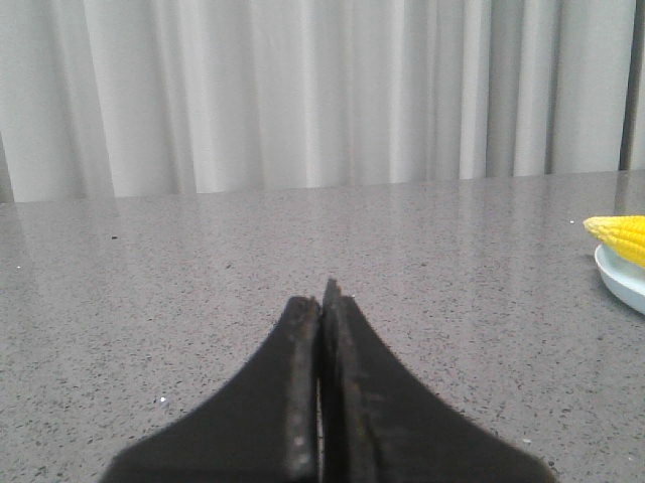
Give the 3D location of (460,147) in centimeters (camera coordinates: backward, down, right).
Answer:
(-76.3, -11.1, 21.1)

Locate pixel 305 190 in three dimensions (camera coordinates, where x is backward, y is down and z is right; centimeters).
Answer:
(-75.6, -4.4, -2.7)

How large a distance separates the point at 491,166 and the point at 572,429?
591mm

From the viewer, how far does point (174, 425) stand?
0.214 feet

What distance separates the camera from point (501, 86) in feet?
2.461

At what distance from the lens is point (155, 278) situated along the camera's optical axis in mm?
451

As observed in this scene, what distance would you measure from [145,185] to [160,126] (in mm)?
96

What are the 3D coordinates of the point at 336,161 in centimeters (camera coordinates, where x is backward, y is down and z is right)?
(-76.6, -9.0, 2.0)

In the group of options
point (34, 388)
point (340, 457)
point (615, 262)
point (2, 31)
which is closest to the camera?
point (340, 457)

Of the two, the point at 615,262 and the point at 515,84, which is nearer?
the point at 615,262

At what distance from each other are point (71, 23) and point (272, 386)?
2.575 feet

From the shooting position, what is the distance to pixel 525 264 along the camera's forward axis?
1.427 ft

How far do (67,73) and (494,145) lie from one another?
0.654 m

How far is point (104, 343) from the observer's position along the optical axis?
13.50 inches

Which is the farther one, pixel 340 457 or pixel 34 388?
pixel 34 388

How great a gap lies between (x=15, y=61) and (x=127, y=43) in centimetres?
16.3

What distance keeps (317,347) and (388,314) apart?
0.864 feet

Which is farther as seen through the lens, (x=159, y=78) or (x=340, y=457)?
(x=159, y=78)

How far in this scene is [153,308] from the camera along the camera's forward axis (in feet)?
1.286

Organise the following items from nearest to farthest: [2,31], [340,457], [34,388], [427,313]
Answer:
[340,457]
[34,388]
[427,313]
[2,31]

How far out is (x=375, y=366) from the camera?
85mm

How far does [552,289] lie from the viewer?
38.7cm

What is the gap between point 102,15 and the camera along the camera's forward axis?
2.283 feet
